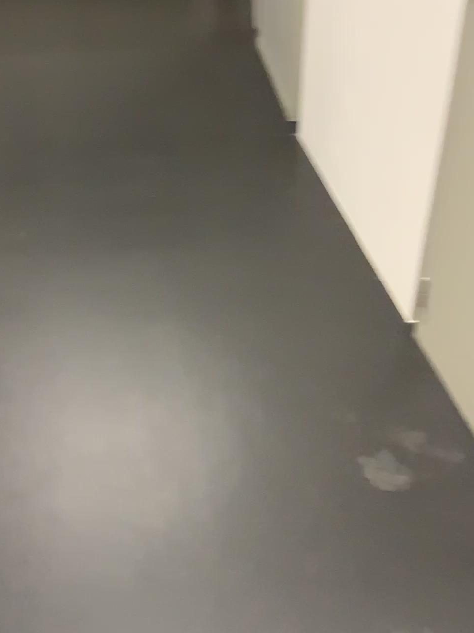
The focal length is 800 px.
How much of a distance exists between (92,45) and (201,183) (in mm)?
1701

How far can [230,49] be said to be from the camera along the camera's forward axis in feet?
13.4

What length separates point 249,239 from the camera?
2607 mm

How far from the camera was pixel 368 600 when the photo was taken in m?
1.55

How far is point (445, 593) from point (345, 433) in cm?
45

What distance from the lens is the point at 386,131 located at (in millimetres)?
2383

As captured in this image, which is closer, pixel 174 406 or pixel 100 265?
pixel 174 406

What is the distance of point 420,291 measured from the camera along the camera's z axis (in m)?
2.26

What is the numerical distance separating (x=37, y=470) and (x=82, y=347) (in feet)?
1.45

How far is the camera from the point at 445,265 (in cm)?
204

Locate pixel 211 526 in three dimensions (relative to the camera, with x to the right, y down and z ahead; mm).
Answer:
(-53, 438, 1686)

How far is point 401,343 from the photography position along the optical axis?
2.19 metres

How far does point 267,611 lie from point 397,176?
131 centimetres

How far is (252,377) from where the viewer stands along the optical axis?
2.06 metres

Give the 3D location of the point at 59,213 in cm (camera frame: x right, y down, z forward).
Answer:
(-62, -36, 275)

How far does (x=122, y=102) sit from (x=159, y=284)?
4.82 feet

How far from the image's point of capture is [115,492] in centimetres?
176

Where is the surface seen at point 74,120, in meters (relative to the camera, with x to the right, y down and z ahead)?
(-0.70, -0.85, 3.40)

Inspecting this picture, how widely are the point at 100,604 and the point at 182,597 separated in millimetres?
157
